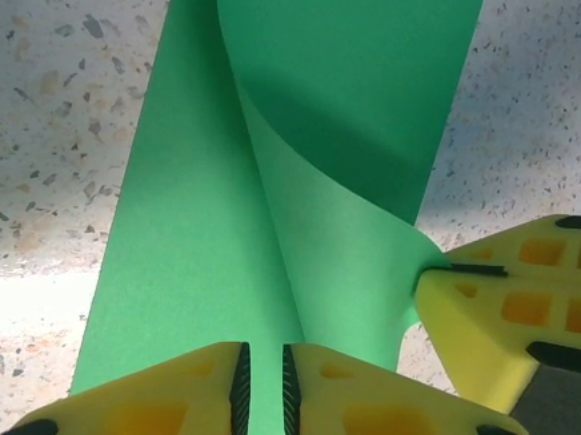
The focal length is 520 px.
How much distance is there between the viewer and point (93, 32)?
0.343ft

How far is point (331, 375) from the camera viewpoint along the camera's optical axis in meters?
0.077

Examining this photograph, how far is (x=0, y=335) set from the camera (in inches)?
4.58

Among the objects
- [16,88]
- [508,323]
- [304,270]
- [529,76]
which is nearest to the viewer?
[16,88]

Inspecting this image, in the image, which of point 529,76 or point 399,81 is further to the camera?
point 529,76

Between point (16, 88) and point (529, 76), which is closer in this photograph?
point (16, 88)

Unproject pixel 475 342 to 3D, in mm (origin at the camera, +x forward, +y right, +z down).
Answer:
(126, 43, 29)

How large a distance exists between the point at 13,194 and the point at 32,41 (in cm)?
3.3

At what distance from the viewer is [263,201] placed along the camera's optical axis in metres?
0.143

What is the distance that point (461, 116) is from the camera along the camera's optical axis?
178 millimetres

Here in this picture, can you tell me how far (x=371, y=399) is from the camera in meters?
0.072

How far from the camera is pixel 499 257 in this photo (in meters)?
0.139

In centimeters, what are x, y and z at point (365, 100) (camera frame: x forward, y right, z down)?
(15.1, 2.2, -3.4)

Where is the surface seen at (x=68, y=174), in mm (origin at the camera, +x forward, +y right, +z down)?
(112, -49, -9)

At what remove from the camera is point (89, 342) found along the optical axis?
0.130m

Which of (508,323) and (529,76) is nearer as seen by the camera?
(508,323)

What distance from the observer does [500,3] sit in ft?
0.559

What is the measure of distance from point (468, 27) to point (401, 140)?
0.141 ft

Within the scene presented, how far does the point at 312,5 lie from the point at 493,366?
0.097m

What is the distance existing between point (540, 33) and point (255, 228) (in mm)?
129

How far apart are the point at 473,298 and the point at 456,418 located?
0.224 feet

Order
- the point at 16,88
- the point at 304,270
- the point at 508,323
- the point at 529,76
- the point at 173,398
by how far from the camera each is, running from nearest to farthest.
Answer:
1. the point at 173,398
2. the point at 16,88
3. the point at 508,323
4. the point at 304,270
5. the point at 529,76

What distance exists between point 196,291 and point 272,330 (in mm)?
29
